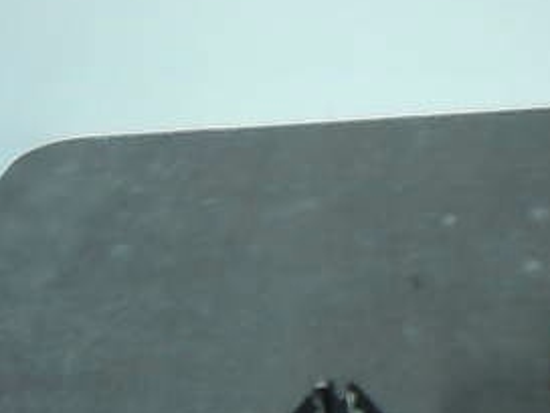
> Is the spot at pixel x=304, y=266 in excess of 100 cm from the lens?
no
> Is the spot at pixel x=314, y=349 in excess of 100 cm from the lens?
no
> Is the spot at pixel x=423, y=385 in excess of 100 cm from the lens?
no
